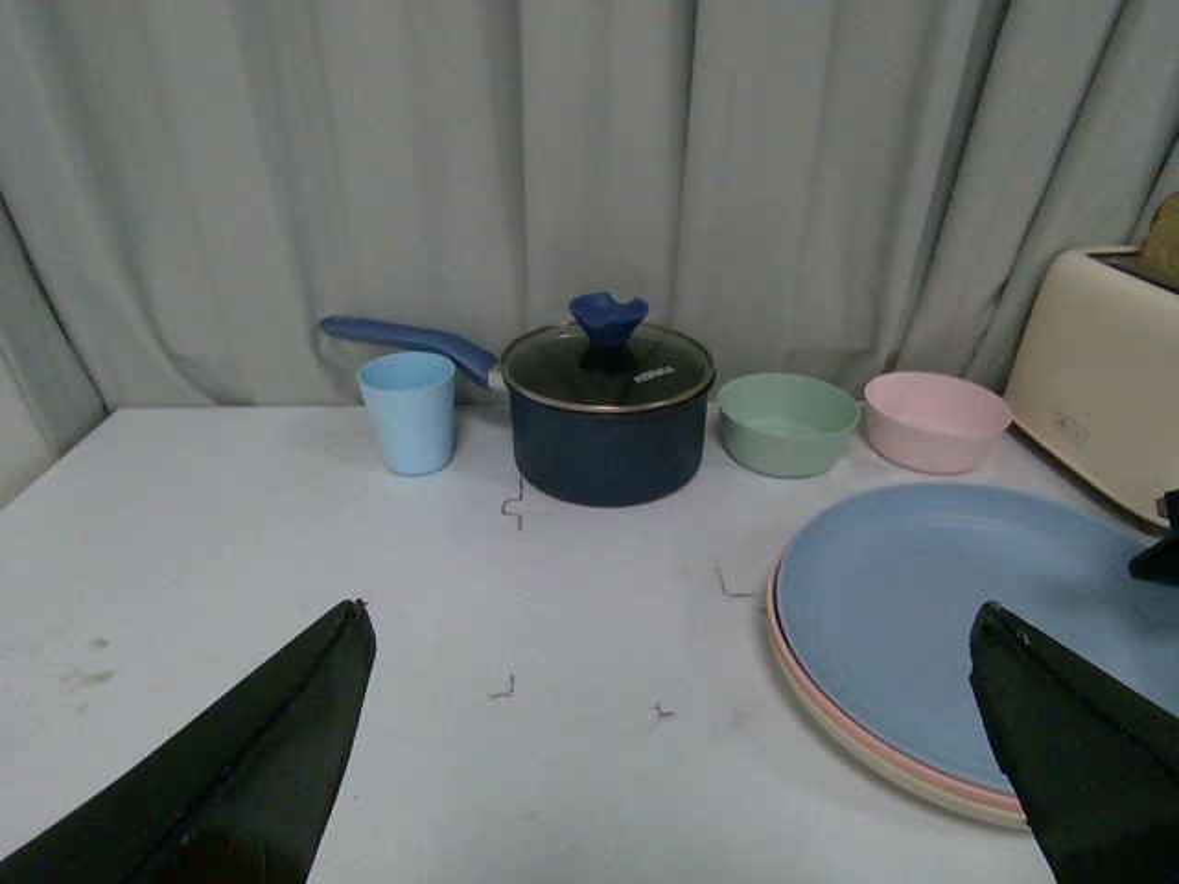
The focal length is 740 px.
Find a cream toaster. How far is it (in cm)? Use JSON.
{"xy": [1106, 380], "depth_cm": 56.2}
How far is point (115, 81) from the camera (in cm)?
52.8
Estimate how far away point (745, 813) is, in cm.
34.9
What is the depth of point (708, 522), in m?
0.55
